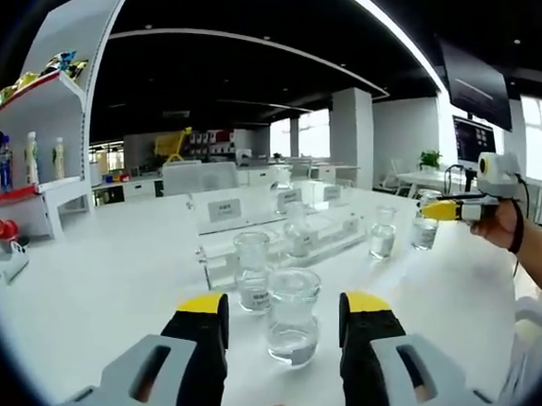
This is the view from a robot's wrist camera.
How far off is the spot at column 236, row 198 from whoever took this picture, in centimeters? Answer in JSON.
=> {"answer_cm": 30.8}
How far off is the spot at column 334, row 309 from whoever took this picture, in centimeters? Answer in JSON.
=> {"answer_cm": 20.4}
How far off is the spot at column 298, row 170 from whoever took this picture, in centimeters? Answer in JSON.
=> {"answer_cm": 277.7}
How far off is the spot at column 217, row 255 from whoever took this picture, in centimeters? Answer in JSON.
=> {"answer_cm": 26.7}
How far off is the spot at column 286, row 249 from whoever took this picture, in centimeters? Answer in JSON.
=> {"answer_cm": 30.4}
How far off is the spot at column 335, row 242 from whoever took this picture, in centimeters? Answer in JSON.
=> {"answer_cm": 35.9}
